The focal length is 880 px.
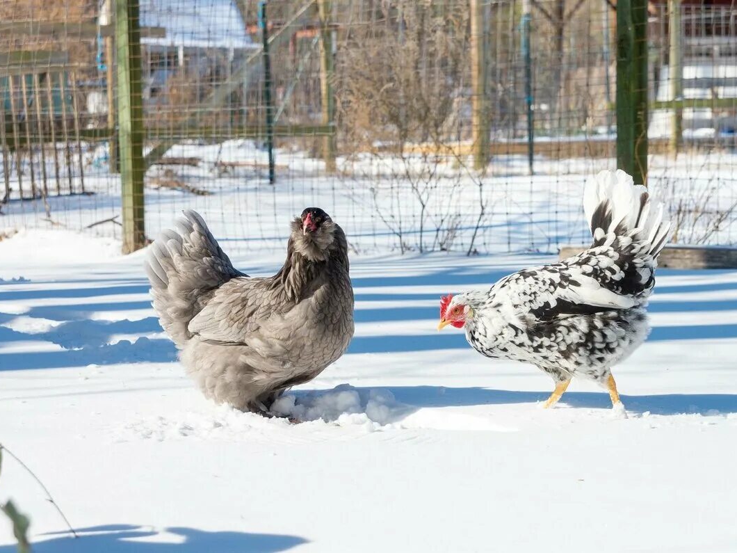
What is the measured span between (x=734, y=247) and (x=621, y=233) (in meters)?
3.08

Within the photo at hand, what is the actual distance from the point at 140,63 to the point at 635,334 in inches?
212

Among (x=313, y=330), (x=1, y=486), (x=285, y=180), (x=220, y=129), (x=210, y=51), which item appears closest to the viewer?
(x=1, y=486)

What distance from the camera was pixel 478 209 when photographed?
9518 millimetres

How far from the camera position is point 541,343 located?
3.39 metres

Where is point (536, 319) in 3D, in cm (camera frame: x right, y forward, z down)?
(65, 339, 17)

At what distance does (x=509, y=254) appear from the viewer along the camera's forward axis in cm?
705

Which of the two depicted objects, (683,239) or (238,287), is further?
(683,239)

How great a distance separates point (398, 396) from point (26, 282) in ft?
11.5

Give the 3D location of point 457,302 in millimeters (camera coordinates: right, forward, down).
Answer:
(367, 3625, 109)

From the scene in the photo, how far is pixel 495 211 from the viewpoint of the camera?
9.54 m

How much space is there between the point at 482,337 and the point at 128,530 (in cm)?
172

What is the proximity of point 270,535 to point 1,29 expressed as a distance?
306 inches

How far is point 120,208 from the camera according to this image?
946 centimetres

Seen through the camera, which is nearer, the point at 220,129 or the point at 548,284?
the point at 548,284

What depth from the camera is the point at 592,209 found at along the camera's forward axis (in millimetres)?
3751

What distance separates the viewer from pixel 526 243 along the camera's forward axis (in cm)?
759

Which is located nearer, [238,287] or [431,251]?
[238,287]

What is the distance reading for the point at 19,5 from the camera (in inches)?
513

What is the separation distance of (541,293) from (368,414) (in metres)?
0.82

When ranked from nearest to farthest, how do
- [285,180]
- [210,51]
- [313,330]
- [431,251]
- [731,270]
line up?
[313,330], [731,270], [431,251], [285,180], [210,51]

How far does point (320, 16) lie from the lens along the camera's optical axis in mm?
11446

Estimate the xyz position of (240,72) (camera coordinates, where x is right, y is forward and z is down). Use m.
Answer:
(-1.73, 11.91, -2.74)
